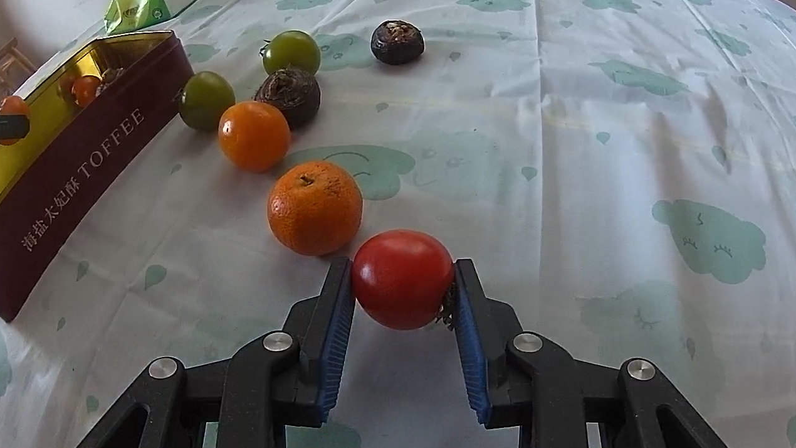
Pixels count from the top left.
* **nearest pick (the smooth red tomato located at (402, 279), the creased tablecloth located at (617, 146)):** The smooth red tomato.
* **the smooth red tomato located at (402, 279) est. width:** 0.029 m.
